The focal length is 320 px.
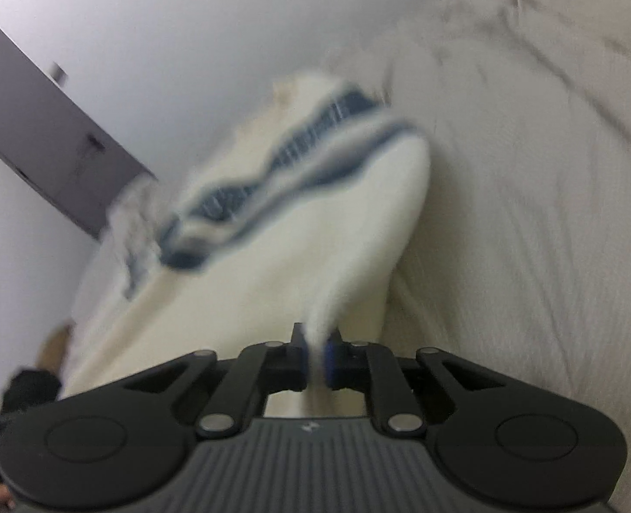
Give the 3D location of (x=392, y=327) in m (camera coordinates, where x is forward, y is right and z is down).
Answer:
(0.223, 0.054, 0.050)

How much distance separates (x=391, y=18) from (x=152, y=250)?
104.1 centimetres

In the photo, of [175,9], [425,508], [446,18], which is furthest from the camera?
[175,9]

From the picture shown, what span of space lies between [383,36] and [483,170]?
49.1cm

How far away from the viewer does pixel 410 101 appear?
375mm

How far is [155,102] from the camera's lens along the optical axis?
121.3 centimetres

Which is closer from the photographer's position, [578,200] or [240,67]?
[578,200]

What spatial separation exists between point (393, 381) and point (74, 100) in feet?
6.044

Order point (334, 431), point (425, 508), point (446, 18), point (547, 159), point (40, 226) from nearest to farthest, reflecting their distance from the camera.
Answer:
point (425, 508), point (334, 431), point (547, 159), point (446, 18), point (40, 226)

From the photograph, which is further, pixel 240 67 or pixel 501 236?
pixel 240 67

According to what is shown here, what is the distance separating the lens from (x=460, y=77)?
1.125 feet

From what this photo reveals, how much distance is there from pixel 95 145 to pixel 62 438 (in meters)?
1.881

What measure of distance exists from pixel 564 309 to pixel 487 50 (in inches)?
14.99

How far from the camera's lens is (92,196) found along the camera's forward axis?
1.704 metres

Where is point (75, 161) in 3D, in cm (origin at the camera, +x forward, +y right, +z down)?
(148.7, -141.4, -57.2)

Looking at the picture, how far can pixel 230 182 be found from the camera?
52.0 centimetres

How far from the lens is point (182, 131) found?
1.333 m

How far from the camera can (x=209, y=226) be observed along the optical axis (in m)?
0.427

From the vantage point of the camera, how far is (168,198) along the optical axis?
812 mm

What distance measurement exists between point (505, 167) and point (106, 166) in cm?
190.0

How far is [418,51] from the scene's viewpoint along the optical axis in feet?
1.410

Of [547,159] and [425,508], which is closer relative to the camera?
[425,508]

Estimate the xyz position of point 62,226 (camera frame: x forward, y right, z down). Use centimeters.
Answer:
(184.2, -183.4, -22.7)
